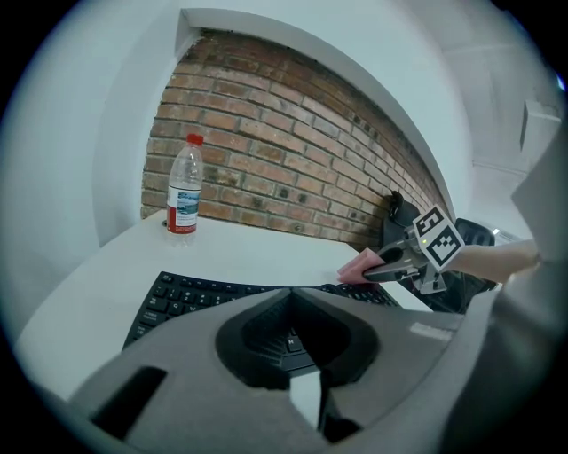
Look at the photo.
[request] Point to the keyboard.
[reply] (192, 292)
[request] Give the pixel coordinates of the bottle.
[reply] (184, 195)
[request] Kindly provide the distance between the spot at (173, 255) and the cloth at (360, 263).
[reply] 37.0 cm
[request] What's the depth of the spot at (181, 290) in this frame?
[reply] 13.1 cm
